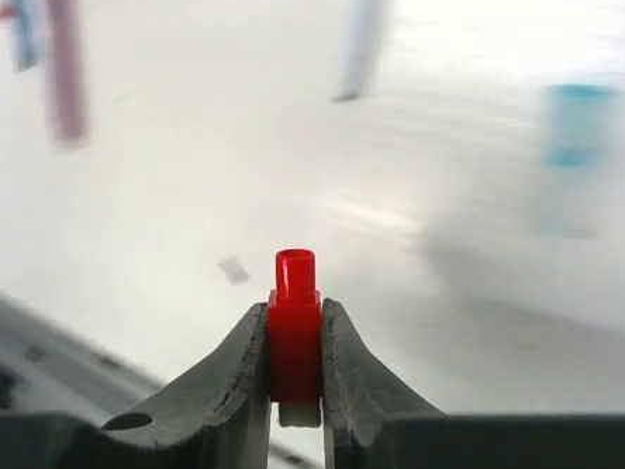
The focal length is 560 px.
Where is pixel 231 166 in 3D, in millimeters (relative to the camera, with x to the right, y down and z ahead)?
(-32, -27, 220)

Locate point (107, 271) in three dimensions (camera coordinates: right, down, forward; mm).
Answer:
(-106, 19, 289)

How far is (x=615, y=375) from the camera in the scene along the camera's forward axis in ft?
0.488

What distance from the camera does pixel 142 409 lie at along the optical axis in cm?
8.1

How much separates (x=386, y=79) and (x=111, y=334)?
0.208 meters

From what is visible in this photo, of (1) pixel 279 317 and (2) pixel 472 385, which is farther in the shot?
(2) pixel 472 385

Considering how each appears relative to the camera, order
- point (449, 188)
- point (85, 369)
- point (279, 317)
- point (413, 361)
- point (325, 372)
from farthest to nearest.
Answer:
point (85, 369) > point (413, 361) > point (449, 188) > point (279, 317) > point (325, 372)

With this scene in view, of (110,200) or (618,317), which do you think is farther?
(110,200)

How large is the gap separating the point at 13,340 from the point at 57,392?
0.170 ft

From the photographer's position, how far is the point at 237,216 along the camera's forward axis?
0.736 ft

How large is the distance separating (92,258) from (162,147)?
0.089 metres

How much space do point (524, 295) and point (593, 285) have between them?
19 mm

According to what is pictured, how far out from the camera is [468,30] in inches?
6.07

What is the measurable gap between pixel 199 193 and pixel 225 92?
1.78 inches

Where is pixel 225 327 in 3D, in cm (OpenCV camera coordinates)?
(-3.8, 4.1, 24.3)

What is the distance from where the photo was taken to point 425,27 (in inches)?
6.34

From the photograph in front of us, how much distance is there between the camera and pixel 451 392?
18.1 cm

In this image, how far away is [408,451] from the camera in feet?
0.108

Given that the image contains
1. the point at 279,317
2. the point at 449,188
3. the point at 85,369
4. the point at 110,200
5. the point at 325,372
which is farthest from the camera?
the point at 85,369

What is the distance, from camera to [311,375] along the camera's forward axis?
12.5 cm

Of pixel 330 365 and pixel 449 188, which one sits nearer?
pixel 330 365

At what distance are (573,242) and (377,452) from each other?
129 millimetres

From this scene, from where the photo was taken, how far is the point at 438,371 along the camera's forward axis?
0.183 metres
